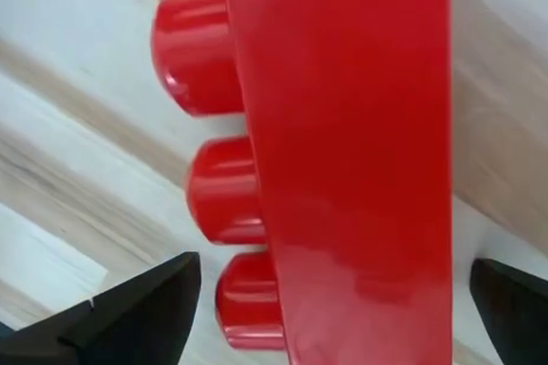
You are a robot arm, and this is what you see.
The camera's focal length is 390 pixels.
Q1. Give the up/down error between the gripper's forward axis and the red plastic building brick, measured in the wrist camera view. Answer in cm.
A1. 3.4 cm up.

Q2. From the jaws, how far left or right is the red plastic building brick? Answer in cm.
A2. 0.6 cm to the left.

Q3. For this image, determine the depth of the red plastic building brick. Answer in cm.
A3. ~7.4 cm.

